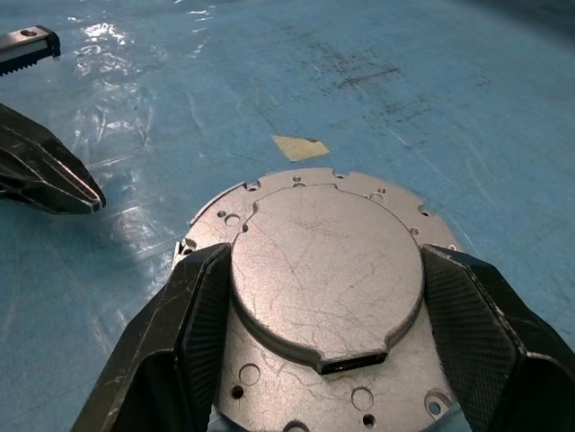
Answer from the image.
**Question:** Report the depth value at the spot at (180, 310). Reply in plain English.
**Answer:** The spot at (180, 310) has a depth from the camera of 0.071 m.

**Question:** Tell me: the spot at (46, 33) or the spot at (281, 48), which is nearer the camera? Reply in plain English.
**Answer:** From the camera's viewpoint, the closer of the spot at (46, 33) and the spot at (281, 48) is the spot at (46, 33).

**Question:** I'd like the distance from the camera to the spot at (499, 86). Reply in plain English.
**Answer:** In camera coordinates, the spot at (499, 86) has a depth of 0.258 m.

**Question:** Can you tell how far the spot at (508, 170) is from the camera? Reply in plain English.
**Answer:** The spot at (508, 170) is at a depth of 0.195 m.

**Question:** Depth reading at the spot at (291, 160)? Reply in plain English.
**Answer:** The image puts the spot at (291, 160) at a depth of 0.199 m.

